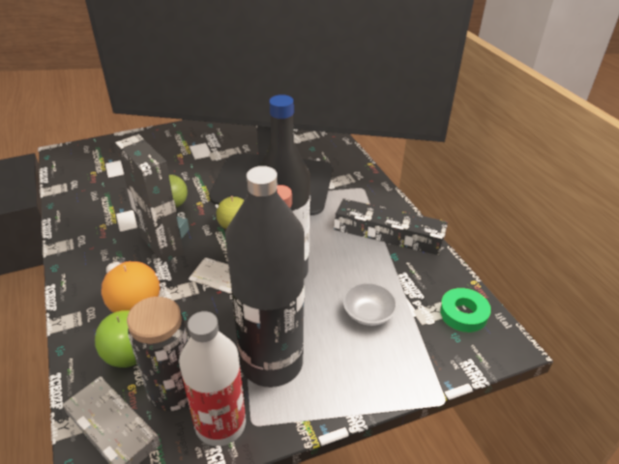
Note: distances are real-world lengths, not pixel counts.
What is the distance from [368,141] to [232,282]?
2.344 m

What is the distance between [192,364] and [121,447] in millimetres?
161

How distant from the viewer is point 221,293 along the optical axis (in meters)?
0.847

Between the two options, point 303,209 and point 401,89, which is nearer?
point 303,209

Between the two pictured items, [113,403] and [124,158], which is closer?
[113,403]

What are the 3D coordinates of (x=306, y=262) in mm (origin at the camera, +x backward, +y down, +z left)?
(-854, 48, 5)

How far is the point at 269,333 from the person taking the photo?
648 mm

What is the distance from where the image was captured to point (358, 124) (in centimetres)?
94.5

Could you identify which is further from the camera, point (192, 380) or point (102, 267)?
point (102, 267)

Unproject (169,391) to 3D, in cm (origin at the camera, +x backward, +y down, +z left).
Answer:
(-65.9, 19.4, 17.1)

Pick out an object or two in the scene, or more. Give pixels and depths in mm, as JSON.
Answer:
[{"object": "card", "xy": [213, 275], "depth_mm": 875}, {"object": "bottle", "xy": [267, 282], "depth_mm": 591}, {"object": "bowl", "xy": [369, 304], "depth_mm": 830}]

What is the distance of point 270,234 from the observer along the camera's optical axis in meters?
0.564

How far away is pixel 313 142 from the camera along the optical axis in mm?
1183

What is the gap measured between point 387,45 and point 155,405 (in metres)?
0.620

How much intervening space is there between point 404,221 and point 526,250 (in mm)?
429

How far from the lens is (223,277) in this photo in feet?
2.856

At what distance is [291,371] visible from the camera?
0.716 metres

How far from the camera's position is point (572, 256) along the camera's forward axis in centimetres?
109.2
